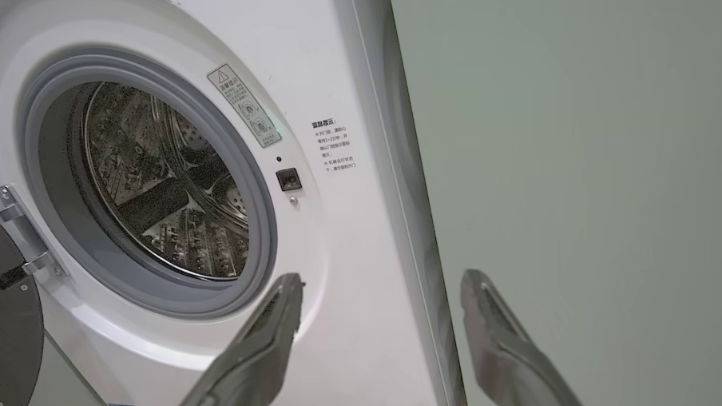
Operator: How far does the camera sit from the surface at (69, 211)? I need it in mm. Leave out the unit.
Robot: 527
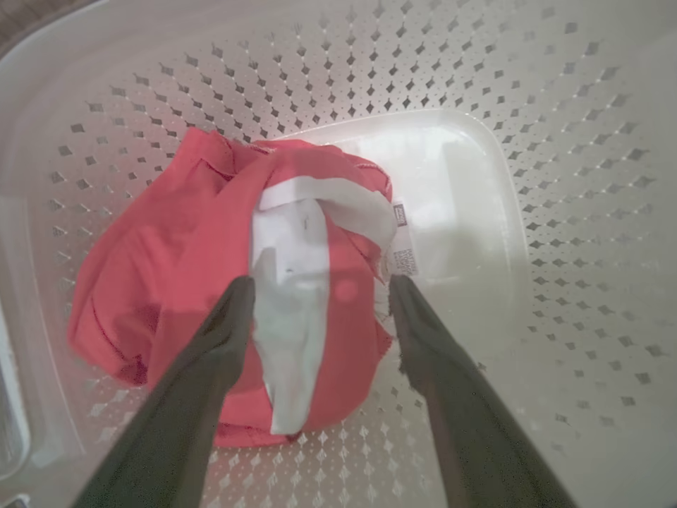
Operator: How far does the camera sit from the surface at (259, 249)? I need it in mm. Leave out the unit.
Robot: 148
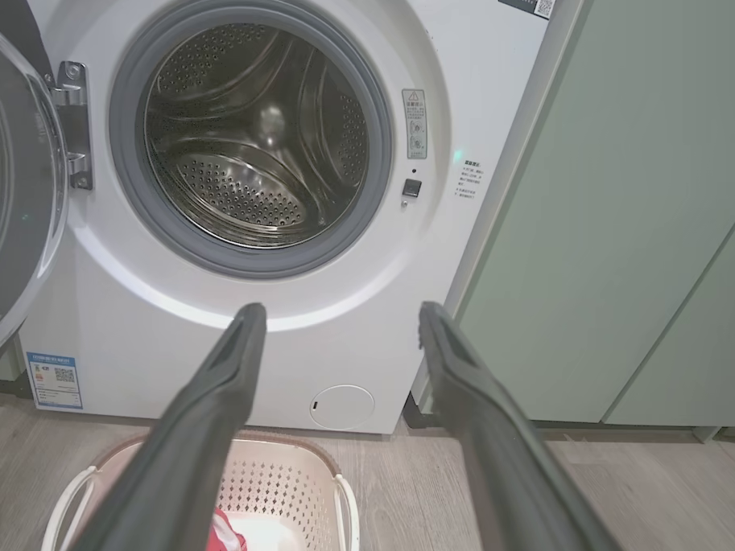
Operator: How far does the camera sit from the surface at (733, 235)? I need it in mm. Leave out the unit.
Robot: 647
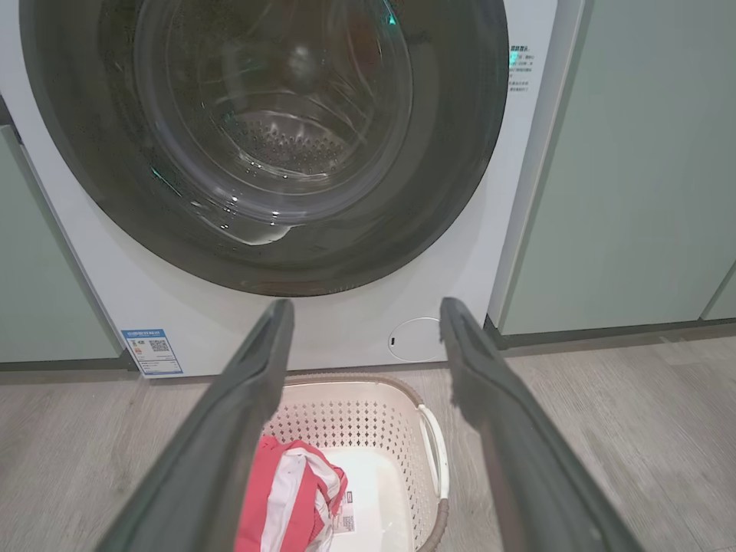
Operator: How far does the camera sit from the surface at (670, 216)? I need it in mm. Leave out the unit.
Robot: 551
